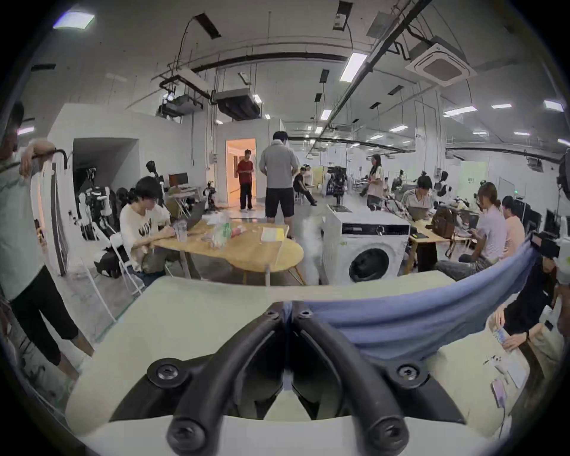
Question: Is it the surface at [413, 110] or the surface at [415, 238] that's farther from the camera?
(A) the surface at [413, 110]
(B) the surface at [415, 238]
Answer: (A)

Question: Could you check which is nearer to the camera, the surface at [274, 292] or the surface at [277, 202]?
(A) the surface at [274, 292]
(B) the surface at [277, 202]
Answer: (A)

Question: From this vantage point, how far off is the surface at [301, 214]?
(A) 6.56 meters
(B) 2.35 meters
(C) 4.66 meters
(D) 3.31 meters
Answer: (C)

